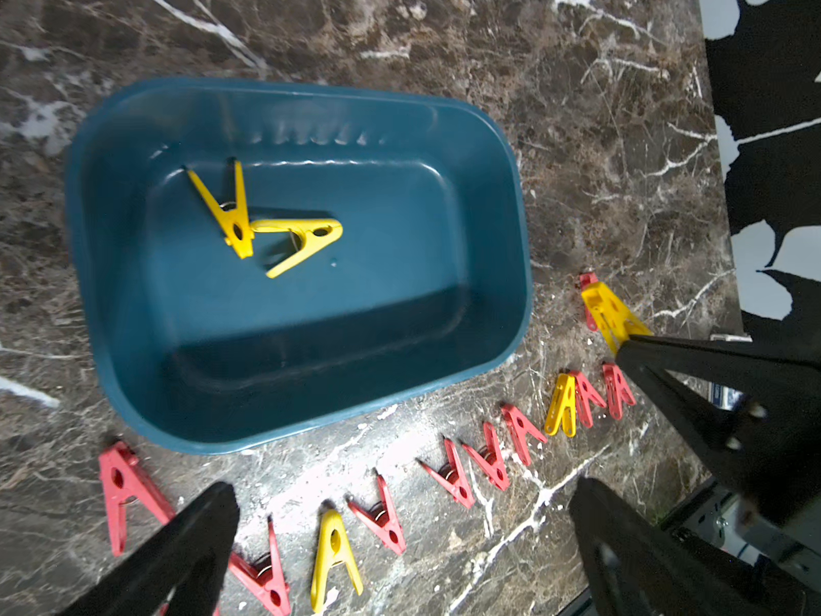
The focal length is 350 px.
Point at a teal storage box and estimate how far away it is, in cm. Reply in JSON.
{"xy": [521, 229], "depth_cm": 24.1}
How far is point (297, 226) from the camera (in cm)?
22.7
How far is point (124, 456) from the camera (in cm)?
19.3
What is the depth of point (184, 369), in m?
0.207
